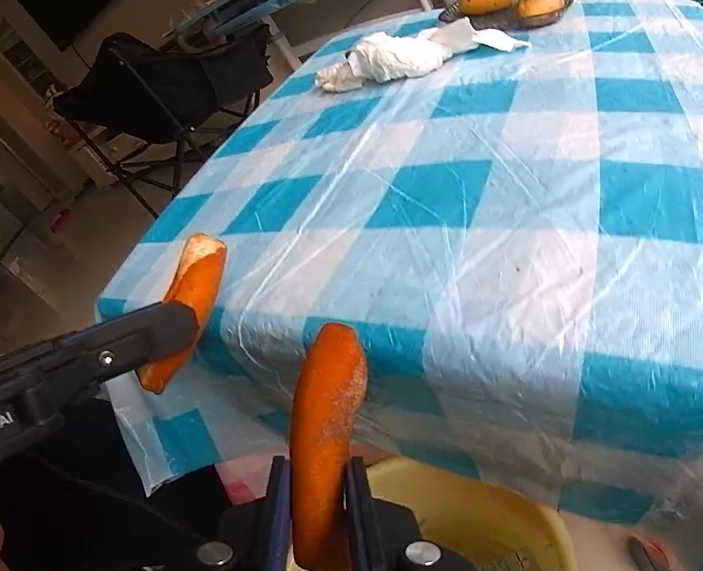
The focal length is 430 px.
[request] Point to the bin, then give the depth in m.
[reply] x=460, y=528, 0.38 meters
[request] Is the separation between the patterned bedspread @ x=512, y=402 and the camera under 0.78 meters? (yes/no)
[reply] I can't answer that: there isn't a patterned bedspread in the photo.
